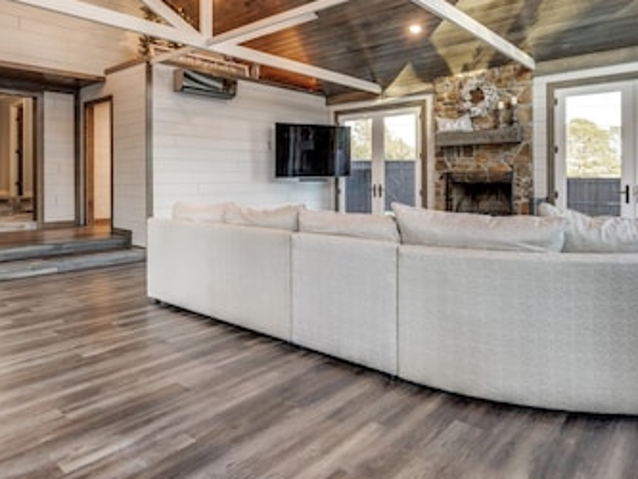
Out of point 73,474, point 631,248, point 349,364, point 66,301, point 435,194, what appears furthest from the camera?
point 435,194

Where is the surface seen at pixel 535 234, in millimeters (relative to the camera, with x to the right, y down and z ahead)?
(997, -42, 2463)

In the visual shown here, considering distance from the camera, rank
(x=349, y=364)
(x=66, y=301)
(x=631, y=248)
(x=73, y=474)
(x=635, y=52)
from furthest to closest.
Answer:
(x=635, y=52) > (x=66, y=301) > (x=349, y=364) > (x=631, y=248) > (x=73, y=474)

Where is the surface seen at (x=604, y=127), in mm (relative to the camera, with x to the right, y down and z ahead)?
(3394, -1392, 6245)

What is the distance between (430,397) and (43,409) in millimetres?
1826

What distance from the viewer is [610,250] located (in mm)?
2423

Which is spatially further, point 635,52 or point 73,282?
point 635,52

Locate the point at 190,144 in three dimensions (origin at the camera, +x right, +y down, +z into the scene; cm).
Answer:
(-178, -132, 659)

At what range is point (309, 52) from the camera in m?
7.21

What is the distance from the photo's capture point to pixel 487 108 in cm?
703

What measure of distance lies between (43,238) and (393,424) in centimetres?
542

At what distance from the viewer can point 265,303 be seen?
3.29 meters

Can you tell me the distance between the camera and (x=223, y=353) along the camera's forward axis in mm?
3074

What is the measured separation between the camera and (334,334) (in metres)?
2.96

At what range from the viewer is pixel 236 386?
263 cm

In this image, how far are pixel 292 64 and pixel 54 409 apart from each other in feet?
17.0

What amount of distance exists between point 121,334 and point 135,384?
2.82 ft

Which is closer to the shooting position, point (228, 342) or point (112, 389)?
point (112, 389)

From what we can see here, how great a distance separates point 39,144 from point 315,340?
6.09 m

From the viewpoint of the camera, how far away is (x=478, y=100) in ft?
23.3

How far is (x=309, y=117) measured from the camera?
27.9 ft

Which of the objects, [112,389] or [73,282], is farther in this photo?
[73,282]

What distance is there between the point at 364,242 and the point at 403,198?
18.0ft
